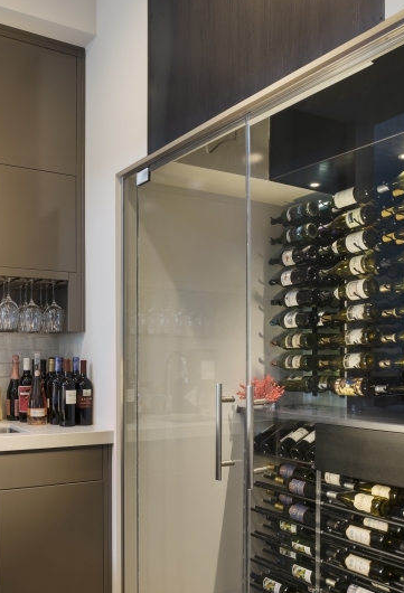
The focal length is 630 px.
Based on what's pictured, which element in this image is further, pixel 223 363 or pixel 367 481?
pixel 223 363

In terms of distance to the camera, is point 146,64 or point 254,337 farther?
point 146,64

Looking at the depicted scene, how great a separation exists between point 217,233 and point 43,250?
3.80ft

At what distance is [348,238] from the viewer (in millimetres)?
1860

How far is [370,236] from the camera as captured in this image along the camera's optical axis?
5.88 feet

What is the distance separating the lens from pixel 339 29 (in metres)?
1.79

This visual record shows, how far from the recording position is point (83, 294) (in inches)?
125

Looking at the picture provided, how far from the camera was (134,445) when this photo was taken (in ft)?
8.97

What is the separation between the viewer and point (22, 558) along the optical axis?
101 inches

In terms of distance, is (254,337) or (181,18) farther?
(181,18)

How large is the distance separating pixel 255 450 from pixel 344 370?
1.44 ft

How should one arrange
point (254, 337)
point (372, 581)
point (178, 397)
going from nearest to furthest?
point (372, 581), point (254, 337), point (178, 397)

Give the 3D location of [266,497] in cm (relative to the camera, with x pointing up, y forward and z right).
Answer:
(-65, 200, 21)

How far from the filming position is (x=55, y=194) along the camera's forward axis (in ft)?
10.4

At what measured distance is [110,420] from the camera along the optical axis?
2.86m

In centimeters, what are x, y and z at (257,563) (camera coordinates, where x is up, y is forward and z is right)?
(-87, 198, 19)

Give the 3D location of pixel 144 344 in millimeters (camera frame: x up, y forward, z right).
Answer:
(-208, 2701, -246)

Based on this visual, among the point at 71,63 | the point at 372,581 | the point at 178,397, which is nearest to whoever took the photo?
the point at 372,581

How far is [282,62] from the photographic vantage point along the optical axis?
199 centimetres

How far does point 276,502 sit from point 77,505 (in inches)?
44.6

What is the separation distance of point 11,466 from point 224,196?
1405 mm

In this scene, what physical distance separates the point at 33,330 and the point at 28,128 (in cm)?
97

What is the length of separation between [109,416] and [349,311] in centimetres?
145
